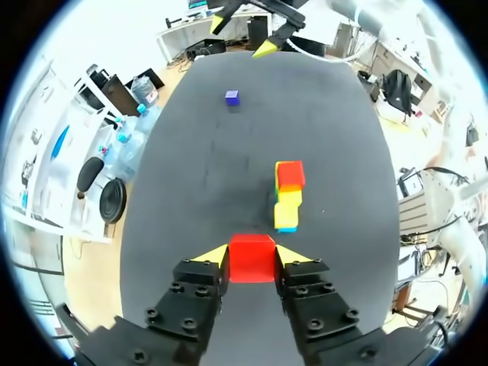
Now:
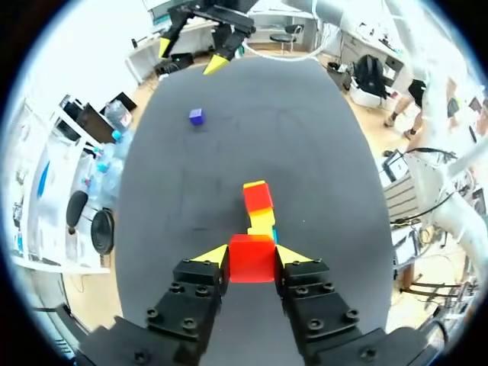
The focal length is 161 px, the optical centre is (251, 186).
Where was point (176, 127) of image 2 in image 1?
[209, 105]
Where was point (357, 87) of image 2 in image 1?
[385, 100]
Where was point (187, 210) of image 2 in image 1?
[210, 184]
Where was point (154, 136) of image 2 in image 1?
[185, 110]
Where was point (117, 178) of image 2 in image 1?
[136, 150]
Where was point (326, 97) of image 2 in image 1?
[357, 103]
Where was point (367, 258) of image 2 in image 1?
[374, 261]
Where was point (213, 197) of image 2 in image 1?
[240, 176]
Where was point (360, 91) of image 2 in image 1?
[386, 105]
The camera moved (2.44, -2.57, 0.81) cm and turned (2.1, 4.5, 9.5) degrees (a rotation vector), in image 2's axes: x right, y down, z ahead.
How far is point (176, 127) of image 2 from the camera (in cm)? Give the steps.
In image 1: (209, 105)
Lens distortion: too large to triangulate
Estimated depth ≈ 38.6 cm
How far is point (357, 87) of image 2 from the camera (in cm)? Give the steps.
In image 1: (385, 100)
Lens distortion: too large to triangulate
Estimated depth ≈ 120.4 cm
